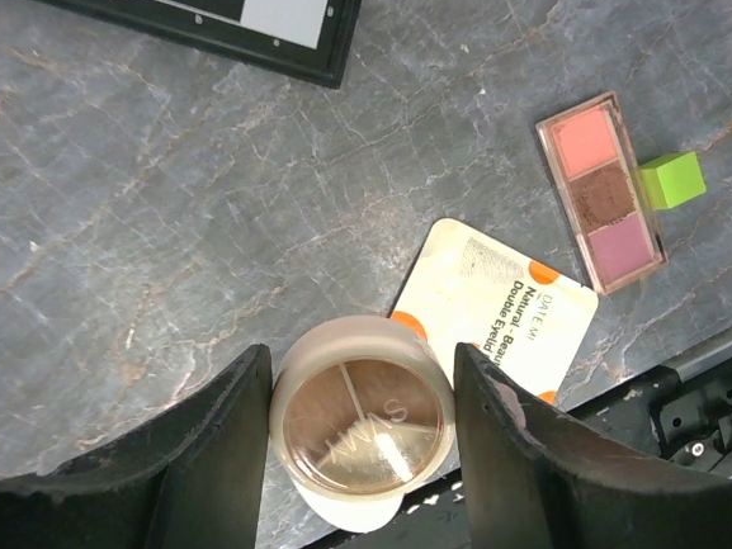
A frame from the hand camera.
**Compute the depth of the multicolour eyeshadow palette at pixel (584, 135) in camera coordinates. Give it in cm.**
29.8 cm

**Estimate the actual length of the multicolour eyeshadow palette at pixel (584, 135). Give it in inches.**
4.1 in

